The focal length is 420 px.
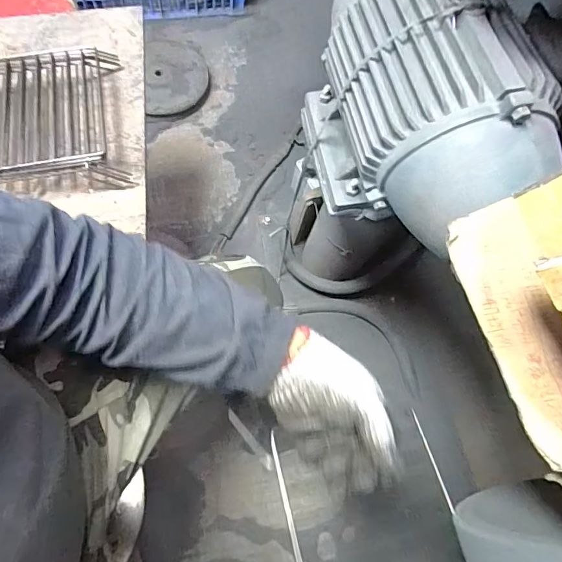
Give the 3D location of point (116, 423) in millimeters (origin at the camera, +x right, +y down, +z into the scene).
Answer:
(-183, 152, 467)

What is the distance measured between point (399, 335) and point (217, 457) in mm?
476

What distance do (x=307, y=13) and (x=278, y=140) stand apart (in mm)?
558

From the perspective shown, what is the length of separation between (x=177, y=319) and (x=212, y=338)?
35mm

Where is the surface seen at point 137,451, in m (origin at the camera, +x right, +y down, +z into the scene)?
(-0.166, 0.189, 0.488)

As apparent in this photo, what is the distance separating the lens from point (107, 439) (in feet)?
1.51

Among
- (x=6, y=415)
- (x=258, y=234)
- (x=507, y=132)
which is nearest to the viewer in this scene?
(x=6, y=415)

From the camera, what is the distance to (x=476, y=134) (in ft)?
1.27

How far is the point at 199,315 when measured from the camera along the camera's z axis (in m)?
0.36

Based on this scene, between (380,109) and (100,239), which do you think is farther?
(380,109)

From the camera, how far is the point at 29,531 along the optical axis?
30.3 cm

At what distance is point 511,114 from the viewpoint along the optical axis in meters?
0.37

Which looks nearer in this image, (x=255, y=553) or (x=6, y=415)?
(x=6, y=415)

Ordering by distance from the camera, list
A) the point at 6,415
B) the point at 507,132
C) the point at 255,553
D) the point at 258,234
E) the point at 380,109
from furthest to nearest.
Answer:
the point at 258,234 → the point at 255,553 → the point at 380,109 → the point at 507,132 → the point at 6,415

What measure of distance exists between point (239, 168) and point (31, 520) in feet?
3.13

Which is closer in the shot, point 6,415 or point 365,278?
point 6,415

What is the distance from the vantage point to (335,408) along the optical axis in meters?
0.38

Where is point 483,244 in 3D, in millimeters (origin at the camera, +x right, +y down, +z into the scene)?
(142, -29, 311)

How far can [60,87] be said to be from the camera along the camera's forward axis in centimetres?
55.5

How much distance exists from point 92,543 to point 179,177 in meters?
0.86

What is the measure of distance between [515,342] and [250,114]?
105.1 centimetres

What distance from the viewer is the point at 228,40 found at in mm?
1281

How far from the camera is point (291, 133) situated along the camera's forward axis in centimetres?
113.4
